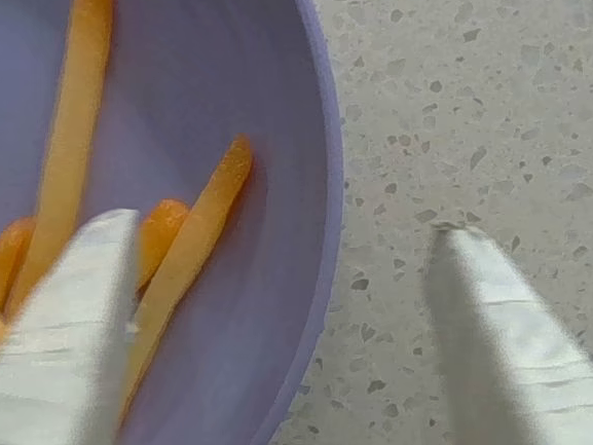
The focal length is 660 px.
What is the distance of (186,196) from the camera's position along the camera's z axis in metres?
0.160

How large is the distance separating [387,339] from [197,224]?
5.3 centimetres

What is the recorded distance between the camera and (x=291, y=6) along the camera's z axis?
14.5 centimetres

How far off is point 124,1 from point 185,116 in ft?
0.102

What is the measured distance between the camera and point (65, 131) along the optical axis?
0.156m

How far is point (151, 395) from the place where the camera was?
0.158 metres

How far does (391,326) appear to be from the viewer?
0.159m

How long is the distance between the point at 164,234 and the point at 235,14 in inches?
2.08

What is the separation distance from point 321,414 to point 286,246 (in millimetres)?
43

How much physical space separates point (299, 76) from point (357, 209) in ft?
0.109

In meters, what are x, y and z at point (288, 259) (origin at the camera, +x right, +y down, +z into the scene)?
(-0.002, 0.008, 0.150)

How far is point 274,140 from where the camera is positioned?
15.3 centimetres

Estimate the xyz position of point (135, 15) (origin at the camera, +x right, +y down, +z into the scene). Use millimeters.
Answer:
(-39, -50, 160)

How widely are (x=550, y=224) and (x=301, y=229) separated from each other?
59 millimetres

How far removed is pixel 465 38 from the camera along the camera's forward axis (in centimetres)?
15.8

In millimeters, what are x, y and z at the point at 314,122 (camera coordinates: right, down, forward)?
(3, -21, 145)

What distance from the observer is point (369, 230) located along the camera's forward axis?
0.158m

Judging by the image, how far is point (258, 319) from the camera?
152mm
